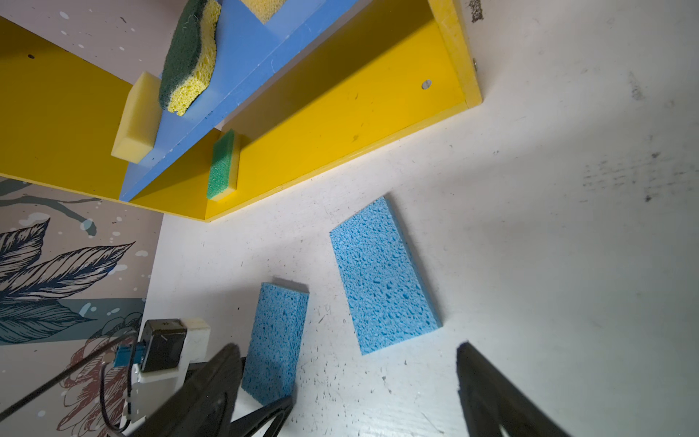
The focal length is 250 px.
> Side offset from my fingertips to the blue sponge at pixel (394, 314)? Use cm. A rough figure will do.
4cm to the right
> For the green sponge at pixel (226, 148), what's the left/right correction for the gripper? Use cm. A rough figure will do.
22cm to the left
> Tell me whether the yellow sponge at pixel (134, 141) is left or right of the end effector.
left
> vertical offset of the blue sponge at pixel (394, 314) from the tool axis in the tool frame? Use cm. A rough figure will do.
8cm down
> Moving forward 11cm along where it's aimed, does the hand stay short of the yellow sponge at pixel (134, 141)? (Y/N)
Y
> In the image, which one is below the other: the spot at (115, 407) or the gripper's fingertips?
the spot at (115, 407)
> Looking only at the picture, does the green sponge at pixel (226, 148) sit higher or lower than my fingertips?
higher
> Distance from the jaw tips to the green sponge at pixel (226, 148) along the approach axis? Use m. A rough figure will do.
0.39m
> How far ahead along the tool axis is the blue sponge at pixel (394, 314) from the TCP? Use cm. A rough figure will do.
9cm
